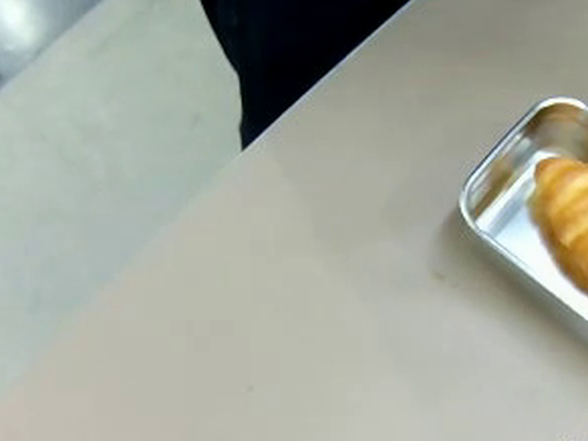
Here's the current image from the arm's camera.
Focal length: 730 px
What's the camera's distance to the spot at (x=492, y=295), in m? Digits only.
0.474
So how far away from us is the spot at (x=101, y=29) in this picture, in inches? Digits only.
71.9
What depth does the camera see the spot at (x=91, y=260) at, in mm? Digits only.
1547
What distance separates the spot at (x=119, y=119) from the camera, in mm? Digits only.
1693
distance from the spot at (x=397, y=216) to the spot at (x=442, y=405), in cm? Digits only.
13.6
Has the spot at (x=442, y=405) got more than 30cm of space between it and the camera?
Yes.
